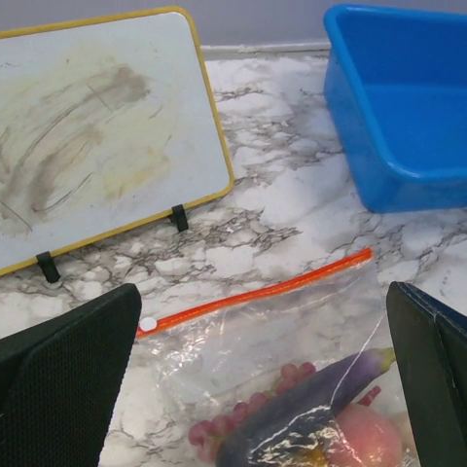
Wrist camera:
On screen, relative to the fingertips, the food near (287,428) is lower.
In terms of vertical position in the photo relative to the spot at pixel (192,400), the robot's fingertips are further up.
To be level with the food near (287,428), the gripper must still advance 2 centimetres.
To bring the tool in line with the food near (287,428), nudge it right.
